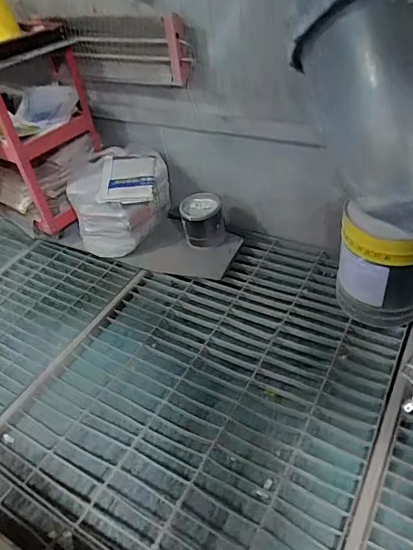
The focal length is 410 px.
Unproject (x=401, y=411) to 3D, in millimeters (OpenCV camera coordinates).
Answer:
(498, 349, 1045)

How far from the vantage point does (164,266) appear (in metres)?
1.470

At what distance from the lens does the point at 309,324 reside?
128.4cm

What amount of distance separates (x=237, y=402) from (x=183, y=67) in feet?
3.183

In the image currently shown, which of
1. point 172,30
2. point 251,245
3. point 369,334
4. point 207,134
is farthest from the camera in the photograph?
point 251,245

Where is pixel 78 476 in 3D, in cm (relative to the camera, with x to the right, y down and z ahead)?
(-32.5, 51.2, 103.8)

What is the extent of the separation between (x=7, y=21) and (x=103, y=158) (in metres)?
0.481

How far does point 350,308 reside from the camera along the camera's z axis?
4.060ft

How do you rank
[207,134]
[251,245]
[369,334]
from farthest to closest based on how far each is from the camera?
1. [251,245]
2. [207,134]
3. [369,334]

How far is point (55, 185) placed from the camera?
4.796ft

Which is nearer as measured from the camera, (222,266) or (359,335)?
(359,335)

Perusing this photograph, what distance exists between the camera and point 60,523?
0.961 meters

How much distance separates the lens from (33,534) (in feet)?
3.137

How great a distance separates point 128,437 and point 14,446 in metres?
0.298

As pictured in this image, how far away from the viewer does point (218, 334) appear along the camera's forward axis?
1286 mm

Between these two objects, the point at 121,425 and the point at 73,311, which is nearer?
the point at 121,425

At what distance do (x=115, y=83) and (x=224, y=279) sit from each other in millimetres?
752

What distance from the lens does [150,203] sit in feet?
4.627

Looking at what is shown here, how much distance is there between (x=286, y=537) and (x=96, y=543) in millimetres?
431

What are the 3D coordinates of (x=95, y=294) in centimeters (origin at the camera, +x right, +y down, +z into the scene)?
(-38.9, 6.7, 143.9)

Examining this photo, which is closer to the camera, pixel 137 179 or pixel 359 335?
pixel 359 335

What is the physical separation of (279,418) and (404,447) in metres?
0.299

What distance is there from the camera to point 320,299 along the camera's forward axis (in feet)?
4.418
